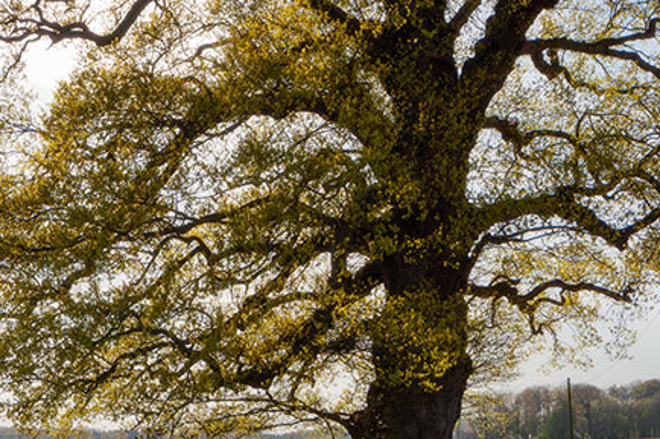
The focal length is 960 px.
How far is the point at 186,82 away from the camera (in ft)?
47.4

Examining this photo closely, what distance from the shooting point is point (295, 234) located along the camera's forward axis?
1502cm

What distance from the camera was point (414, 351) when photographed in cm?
1610

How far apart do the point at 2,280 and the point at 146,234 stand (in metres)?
2.33

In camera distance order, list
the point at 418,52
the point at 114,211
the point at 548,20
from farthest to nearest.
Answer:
1. the point at 548,20
2. the point at 418,52
3. the point at 114,211

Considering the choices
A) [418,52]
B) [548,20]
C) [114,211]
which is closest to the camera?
[114,211]

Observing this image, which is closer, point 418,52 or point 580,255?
point 418,52

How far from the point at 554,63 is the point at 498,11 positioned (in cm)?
309

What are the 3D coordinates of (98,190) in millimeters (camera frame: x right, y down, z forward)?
(-3404, -424, 13842)

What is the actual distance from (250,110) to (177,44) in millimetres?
2403

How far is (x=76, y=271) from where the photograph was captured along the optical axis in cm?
1457

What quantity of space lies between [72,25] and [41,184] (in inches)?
141

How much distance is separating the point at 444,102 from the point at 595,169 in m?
2.81

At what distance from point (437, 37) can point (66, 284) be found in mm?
7585

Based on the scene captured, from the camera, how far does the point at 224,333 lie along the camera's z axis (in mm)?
15025

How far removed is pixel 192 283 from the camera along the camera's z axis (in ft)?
50.3

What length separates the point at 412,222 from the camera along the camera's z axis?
17.1 m

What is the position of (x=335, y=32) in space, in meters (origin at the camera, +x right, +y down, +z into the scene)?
(0.07, -2.88, 14.67)

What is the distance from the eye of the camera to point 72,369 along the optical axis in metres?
14.9

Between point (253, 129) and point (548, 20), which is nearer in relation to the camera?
point (253, 129)

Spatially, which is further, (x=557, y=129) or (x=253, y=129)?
(x=557, y=129)

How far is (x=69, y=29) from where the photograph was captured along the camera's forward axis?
16097 millimetres

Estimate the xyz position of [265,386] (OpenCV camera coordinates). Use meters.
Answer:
(-1.15, 2.89, 16.88)
